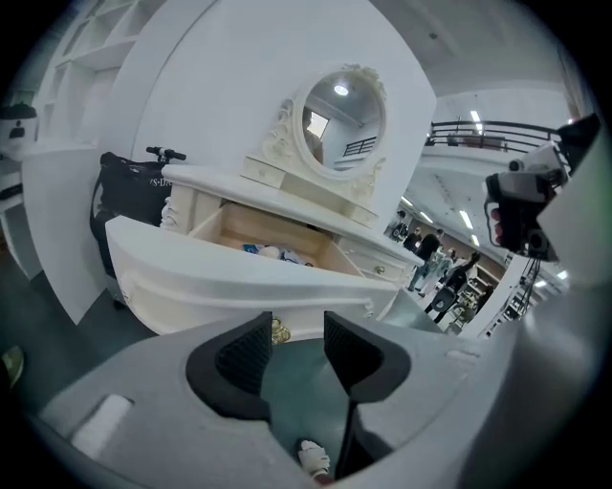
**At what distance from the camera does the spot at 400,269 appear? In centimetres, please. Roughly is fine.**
The spot at 400,269 sits about 52 centimetres away.

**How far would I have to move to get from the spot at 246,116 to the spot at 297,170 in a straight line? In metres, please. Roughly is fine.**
About 0.36 metres, straight-line.

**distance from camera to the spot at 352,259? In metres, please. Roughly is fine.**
Its depth is about 0.46 metres.

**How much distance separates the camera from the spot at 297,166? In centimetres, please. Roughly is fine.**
That's 65 centimetres.

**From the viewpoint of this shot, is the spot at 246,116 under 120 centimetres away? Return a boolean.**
true

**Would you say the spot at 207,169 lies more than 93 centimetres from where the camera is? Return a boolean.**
false

